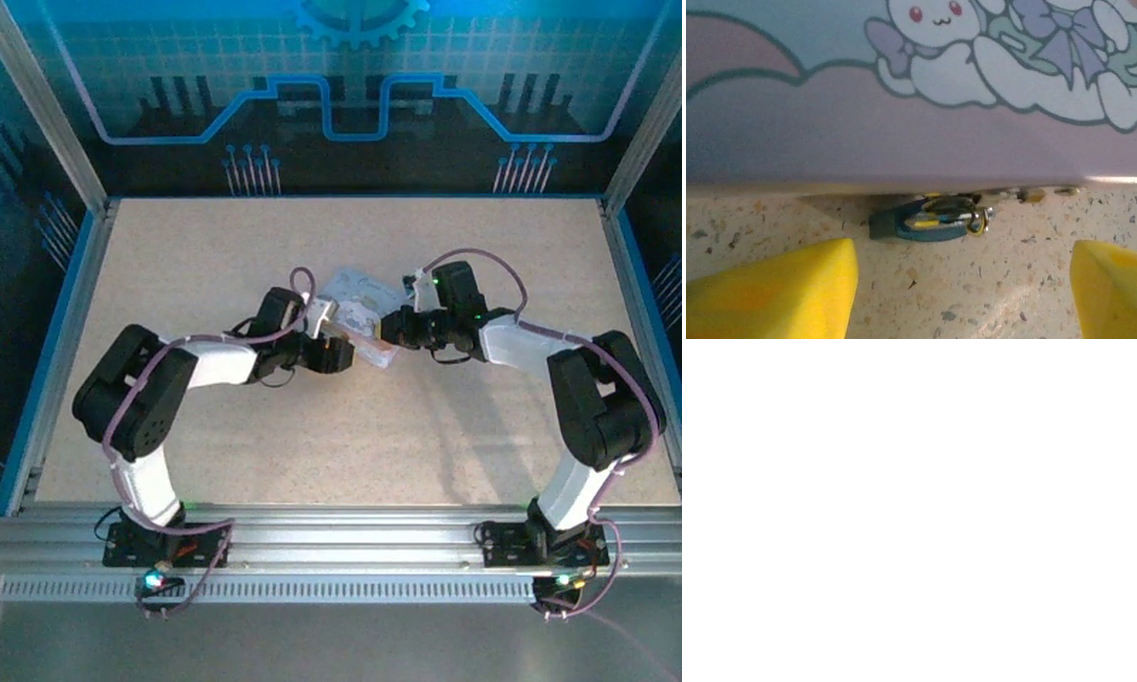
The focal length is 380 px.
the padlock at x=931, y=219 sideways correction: Left: 0.7 cm.
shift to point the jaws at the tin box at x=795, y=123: Left: 1.8 cm, then up: 5.4 cm.
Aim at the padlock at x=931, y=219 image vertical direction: Up.
